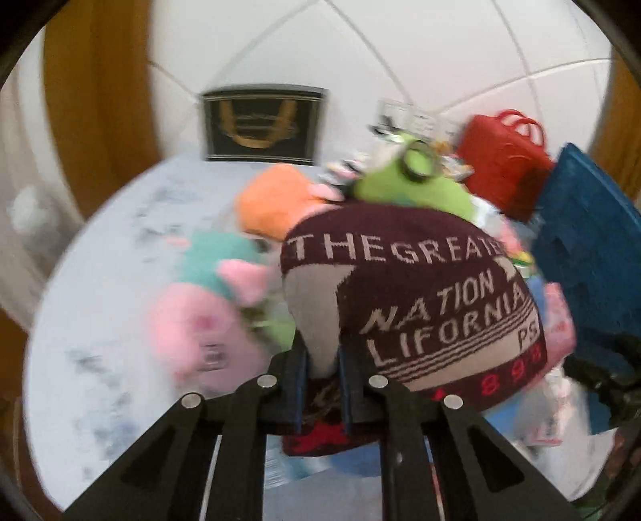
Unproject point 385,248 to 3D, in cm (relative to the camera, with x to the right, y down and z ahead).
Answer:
(3.7, -1.2, 13.5)

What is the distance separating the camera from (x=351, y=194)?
0.345m

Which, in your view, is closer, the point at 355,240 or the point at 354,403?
the point at 354,403

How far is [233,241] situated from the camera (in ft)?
0.828

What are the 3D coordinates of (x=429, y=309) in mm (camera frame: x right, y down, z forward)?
(63, 23, 131)

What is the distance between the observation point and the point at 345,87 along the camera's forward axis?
0.488 meters

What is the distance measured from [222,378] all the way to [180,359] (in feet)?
0.143

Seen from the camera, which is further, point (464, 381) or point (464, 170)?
point (464, 170)

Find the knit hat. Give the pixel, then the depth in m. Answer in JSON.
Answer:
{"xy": [413, 305], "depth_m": 0.130}

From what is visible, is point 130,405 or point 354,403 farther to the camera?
point 130,405

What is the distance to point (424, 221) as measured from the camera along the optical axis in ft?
0.481

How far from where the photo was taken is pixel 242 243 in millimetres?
256

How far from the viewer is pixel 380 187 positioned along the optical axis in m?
0.307

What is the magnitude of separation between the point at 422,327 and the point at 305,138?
48.8 cm

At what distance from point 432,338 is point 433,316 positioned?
0.043 feet

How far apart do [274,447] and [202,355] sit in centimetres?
9.8

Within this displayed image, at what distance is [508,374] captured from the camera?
0.123 meters

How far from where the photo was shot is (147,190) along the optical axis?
427mm
